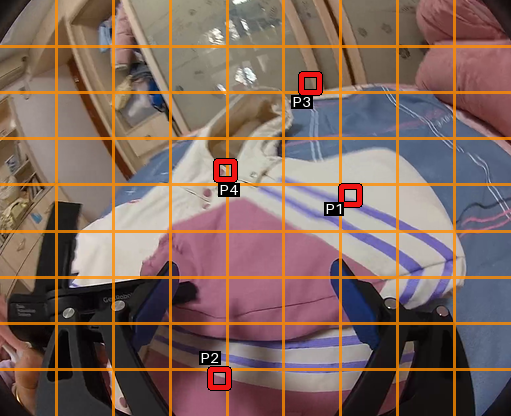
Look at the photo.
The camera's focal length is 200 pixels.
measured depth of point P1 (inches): 9
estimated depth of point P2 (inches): 5
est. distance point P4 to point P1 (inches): 10
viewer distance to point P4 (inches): 15
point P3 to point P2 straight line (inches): 41
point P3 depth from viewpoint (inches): 32
